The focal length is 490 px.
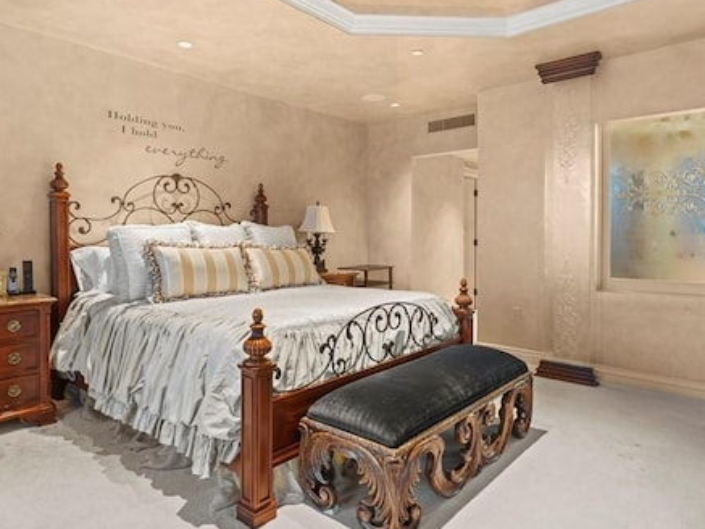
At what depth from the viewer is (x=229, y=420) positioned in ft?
6.81

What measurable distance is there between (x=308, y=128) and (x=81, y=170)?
2.48 metres

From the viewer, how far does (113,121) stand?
3.70 m

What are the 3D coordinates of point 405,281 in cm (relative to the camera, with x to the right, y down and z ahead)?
(63, 20, 596)

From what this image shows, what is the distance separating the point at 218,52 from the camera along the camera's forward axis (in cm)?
365

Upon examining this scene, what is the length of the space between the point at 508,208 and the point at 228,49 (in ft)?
9.26

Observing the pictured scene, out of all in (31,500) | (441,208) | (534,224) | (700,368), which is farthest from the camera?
(441,208)

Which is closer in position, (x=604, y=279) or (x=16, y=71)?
(x=16, y=71)

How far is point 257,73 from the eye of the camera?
414cm

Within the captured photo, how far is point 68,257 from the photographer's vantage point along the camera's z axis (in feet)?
11.2

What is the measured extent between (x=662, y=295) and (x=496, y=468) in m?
2.28

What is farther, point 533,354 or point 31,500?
point 533,354

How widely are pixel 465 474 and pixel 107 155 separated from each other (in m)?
3.29

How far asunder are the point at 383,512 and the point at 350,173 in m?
4.46

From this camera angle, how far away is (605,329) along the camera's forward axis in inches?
163

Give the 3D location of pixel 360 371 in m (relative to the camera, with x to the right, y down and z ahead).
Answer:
(0.04, 0.56, 2.61)

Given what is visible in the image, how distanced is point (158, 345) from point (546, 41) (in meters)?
3.36

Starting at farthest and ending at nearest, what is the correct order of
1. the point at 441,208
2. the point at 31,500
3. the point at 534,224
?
the point at 441,208 > the point at 534,224 > the point at 31,500

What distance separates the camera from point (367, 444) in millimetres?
1954

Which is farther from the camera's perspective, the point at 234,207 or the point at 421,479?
the point at 234,207

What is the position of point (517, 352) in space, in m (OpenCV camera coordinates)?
(1.50, 0.80, 4.65)

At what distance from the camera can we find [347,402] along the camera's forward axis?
2084mm

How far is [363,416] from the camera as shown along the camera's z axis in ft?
6.55
